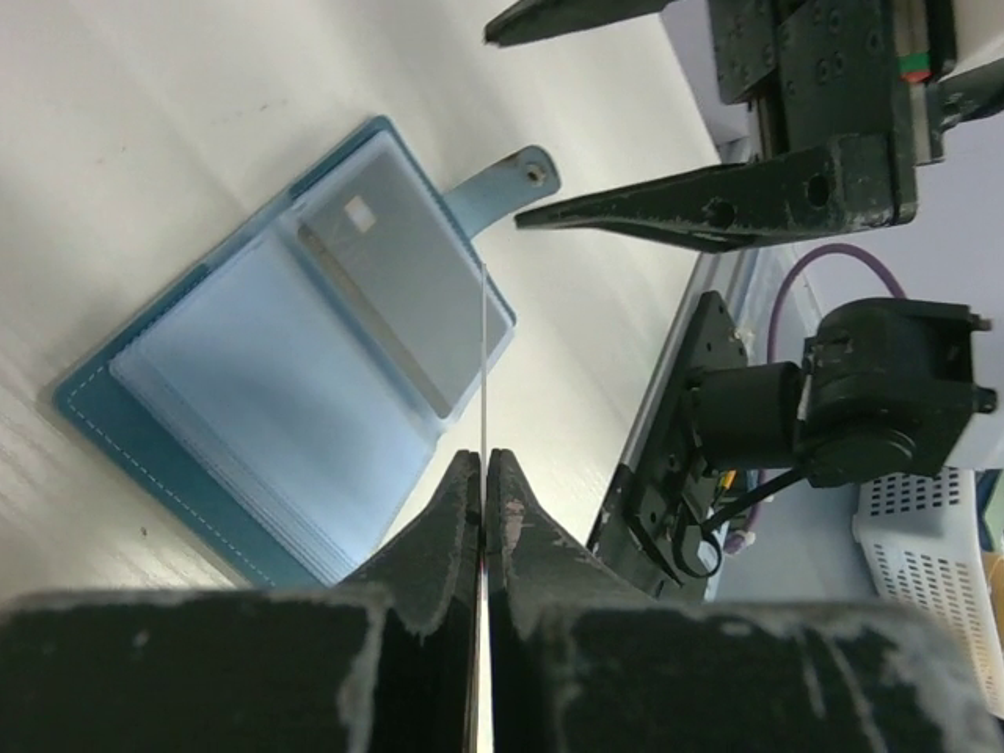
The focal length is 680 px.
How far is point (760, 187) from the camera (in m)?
0.178
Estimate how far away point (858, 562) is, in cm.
67.5
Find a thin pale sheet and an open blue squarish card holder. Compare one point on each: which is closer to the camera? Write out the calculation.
Thin pale sheet: pixel (483, 361), depth ≈ 27.4 cm
Open blue squarish card holder: pixel (242, 392), depth ≈ 19.3 cm
Comparison: 19.3 < 27.4
Answer: open blue squarish card holder
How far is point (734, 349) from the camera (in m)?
0.484
